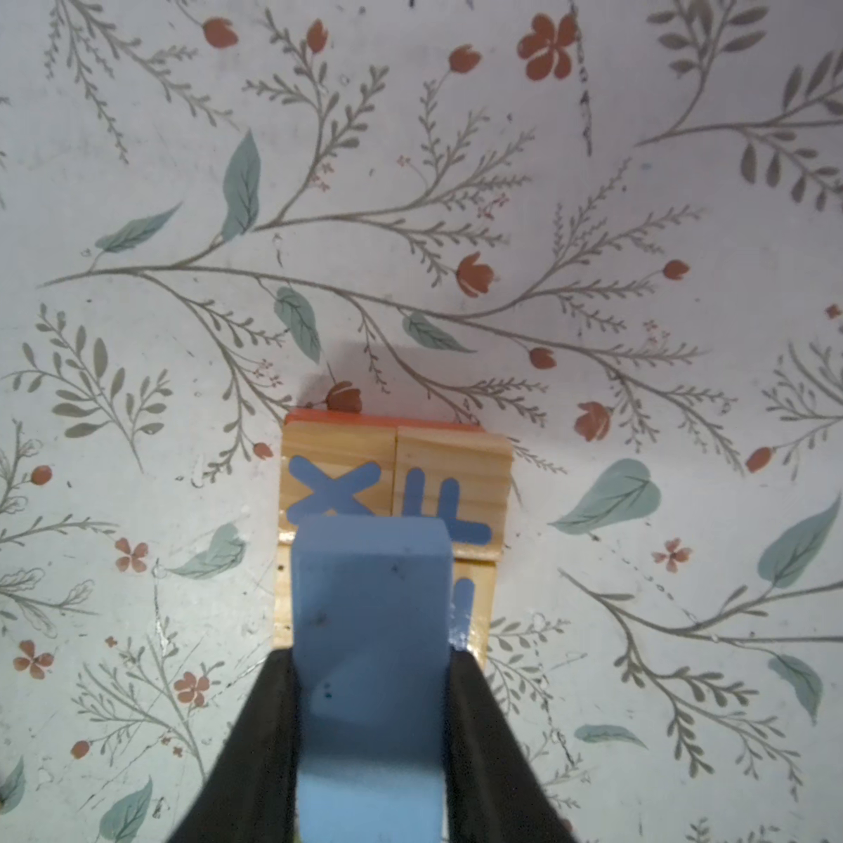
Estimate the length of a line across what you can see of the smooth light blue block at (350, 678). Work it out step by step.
True size ≈ 2.7 cm
Edges: (298, 678), (445, 678)
Apparent size = 445 - 298 = 147 px
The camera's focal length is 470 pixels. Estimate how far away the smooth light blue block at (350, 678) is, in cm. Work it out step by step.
Distance from the camera = focal length × true size / apparent size = 470 × 2.7 / 147 = 8.6 cm
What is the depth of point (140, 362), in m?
0.150
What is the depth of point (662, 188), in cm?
13.5
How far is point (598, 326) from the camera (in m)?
0.142
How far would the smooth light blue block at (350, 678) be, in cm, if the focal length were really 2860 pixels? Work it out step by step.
Distance from the camera = focal length × true size / apparent size = 2860 × 2.7 / 147 = 52.5 cm
